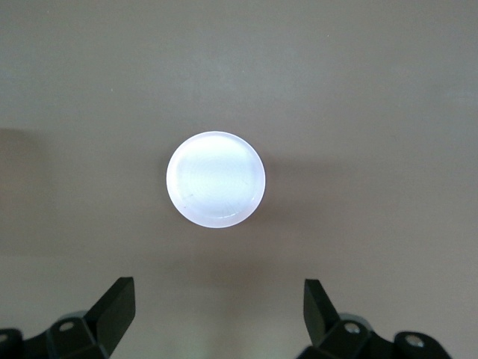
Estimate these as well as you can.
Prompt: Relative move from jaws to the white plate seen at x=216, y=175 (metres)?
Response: Left 0.031 meters / up 0.024 meters / forward 0.397 meters

